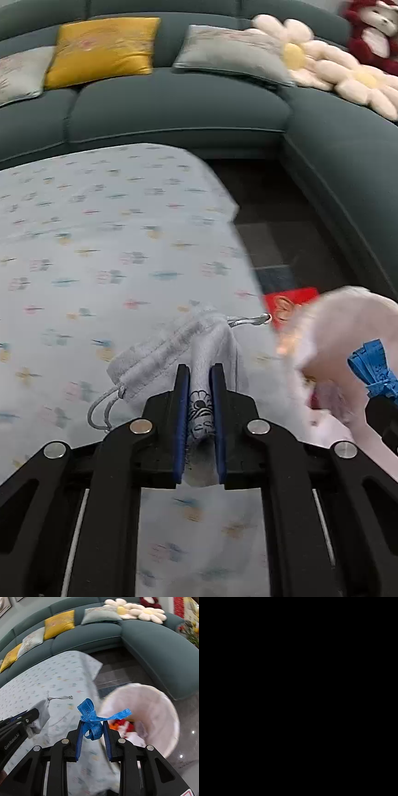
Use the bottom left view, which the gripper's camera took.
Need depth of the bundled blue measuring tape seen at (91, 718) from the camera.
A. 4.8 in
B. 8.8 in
A
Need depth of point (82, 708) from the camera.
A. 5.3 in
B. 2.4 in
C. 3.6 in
A
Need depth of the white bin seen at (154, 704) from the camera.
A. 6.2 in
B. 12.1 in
B
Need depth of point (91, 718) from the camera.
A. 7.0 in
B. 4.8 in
B
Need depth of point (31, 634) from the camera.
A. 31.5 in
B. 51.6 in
A
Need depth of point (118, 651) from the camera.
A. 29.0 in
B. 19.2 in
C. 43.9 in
C
